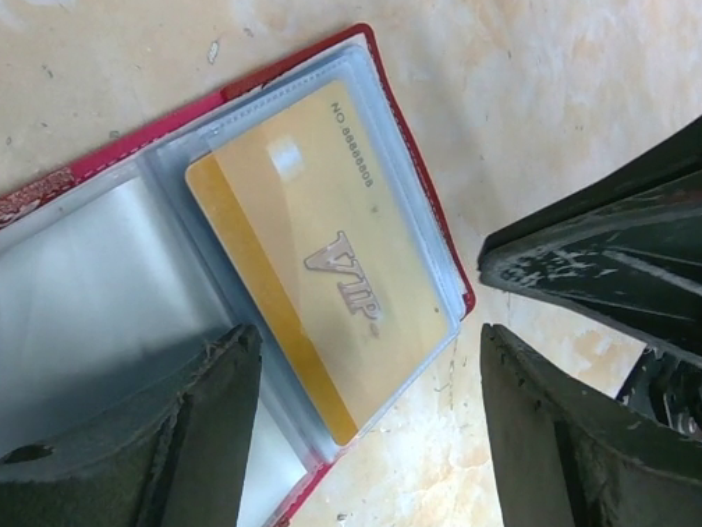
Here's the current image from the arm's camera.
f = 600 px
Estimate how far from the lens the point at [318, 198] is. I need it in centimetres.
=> 16.1 cm from the camera.
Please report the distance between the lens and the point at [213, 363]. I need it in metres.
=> The depth is 0.114 m.
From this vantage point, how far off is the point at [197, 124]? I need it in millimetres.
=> The depth is 146 mm.
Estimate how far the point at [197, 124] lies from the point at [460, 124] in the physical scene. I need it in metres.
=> My estimate is 0.112 m.
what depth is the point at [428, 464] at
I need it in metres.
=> Roughly 0.208 m from the viewpoint.
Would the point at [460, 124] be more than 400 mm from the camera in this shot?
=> No
